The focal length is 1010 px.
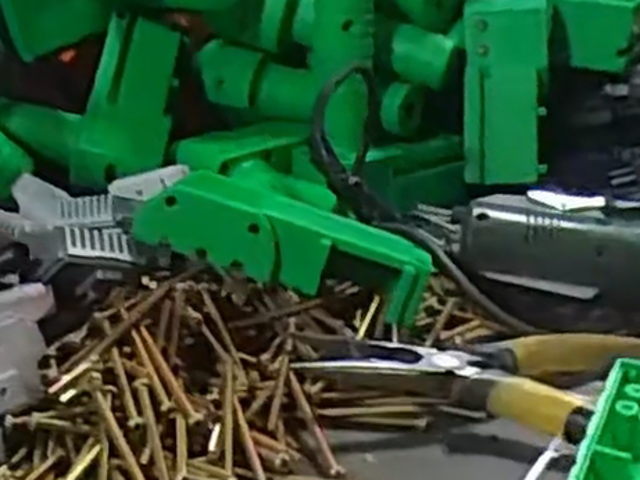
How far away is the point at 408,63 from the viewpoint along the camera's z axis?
2.000ft

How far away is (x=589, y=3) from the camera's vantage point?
62.4cm

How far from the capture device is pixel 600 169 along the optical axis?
0.626 metres

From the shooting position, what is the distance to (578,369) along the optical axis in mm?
405

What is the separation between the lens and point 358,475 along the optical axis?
13.12 inches

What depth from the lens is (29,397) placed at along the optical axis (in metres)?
0.341

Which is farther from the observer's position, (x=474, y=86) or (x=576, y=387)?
(x=474, y=86)

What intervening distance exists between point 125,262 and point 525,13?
0.322 metres

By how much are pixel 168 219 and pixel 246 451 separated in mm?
101

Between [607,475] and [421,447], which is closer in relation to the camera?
[607,475]

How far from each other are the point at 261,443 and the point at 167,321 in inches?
2.70

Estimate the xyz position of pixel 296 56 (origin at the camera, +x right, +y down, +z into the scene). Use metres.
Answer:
(-0.015, -0.114, 0.625)

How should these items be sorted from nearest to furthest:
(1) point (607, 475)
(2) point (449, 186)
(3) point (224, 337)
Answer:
(1) point (607, 475), (3) point (224, 337), (2) point (449, 186)

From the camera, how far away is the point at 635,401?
0.300m

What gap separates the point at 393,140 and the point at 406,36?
62 mm

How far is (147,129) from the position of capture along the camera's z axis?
1.977ft

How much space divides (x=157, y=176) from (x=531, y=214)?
20.3cm

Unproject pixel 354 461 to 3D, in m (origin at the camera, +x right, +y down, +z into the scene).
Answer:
(0.012, 0.076, 0.346)

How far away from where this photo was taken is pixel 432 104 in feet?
1.966

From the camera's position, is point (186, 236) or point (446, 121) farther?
point (446, 121)

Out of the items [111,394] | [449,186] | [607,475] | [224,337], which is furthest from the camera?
[449,186]

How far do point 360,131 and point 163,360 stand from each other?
24.6cm

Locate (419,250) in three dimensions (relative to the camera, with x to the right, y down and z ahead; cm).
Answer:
(4.1, 0.4, 41.9)
